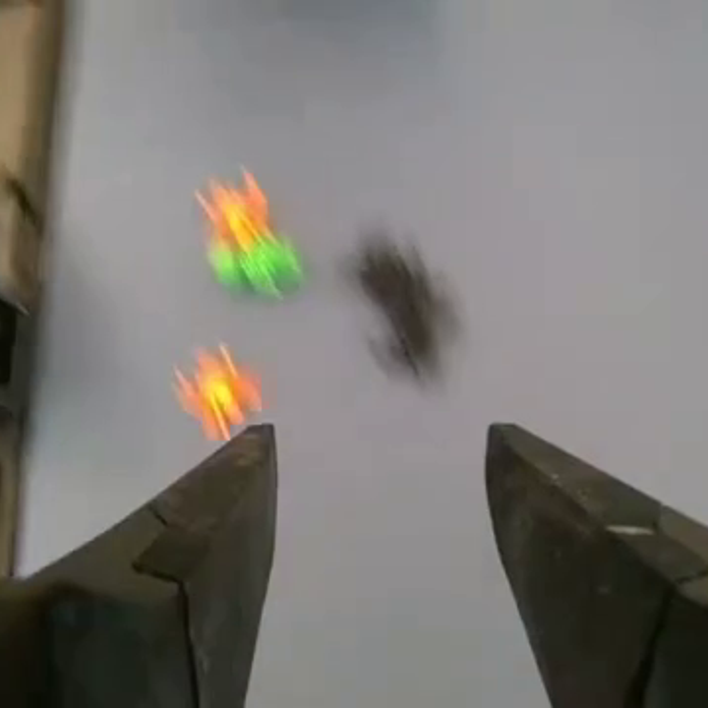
Prompt: Along the gripper's pointing direction, would the orange spider @ (x=221, y=394) lie beyond a 2.5 in advance? Return a boolean.
Response: true

Prompt: Is the gripper going to be short of the black spider @ (x=392, y=276) even after moving 10 in in the direction it points? Return a boolean.
Response: false

Prompt: how far is the black spider @ (x=392, y=276) off the gripper centerline, left or right? Answer in a sentence.
Response: With respect to the gripper tips, the lateral displacement of the black spider @ (x=392, y=276) is 0.7 in to the right.

Prompt: how far left-right is the orange spider @ (x=221, y=394) relative to the hand
Answer in a sentence.
Response: The lateral offset of the orange spider @ (x=221, y=394) from the gripper fingertips is 1.9 in to the left.

